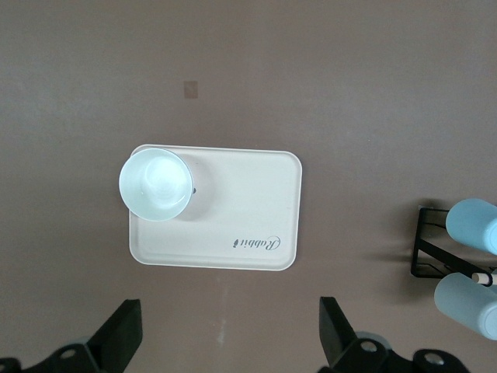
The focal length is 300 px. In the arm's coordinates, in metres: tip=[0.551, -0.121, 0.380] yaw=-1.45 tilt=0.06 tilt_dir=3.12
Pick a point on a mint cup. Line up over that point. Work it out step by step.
Mint cup: at (156, 180)
Where the gripper would land: (247, 193)
Offset right in the image: about -0.159 m
Offset up in the image: about 0.027 m
Image right, in the arm's axes = (cos(yaw), sin(yaw)) = (cos(-1.45), sin(-1.45)) = (0.121, -0.993)
Image up, in the arm's axes = (-sin(yaw), cos(yaw)) = (0.993, 0.121)
Move = offset right * image right + offset up * image up = -0.159 * (0.121, -0.993) + 0.027 * (0.993, 0.121) = (0.008, 0.161) m
Target = tip + move = (0.551, -0.121) + (0.008, 0.161) = (0.559, 0.040) m
Distance to move = sqrt(0.008^2 + 0.161^2) = 0.161 m
Lined up before moving (within 0.02 m)? 0.161 >= 0.02, so no
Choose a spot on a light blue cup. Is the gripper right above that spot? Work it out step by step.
Light blue cup: at (471, 219)
Where the gripper would land: (247, 193)
Offset right in the image: about 0.326 m
Offset up in the image: about -0.027 m
Image right, in the arm's axes = (cos(yaw), sin(yaw)) = (cos(-1.45), sin(-1.45)) = (0.121, -0.993)
Image up, in the arm's axes = (-sin(yaw), cos(yaw)) = (0.993, 0.121)
Move = offset right * image right + offset up * image up = 0.326 * (0.121, -0.993) + (-0.027) * (0.993, 0.121) = (0.013, -0.327) m
Target = tip + move = (0.551, -0.121) + (0.013, -0.327) = (0.564, -0.448) m
Distance to move = sqrt(0.013^2 + (-0.327)^2) = 0.327 m
Lined up (within 0.02 m)? 0.327 >= 0.02, so no
